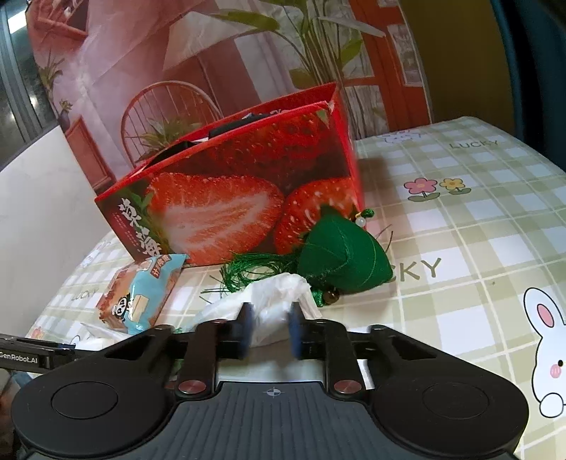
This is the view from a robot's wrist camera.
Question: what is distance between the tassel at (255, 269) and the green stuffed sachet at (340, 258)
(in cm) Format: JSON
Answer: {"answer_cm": 12.1}

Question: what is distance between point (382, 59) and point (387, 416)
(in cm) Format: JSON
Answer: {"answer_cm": 63.6}

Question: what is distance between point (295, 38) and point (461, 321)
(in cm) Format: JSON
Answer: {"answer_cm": 61.8}

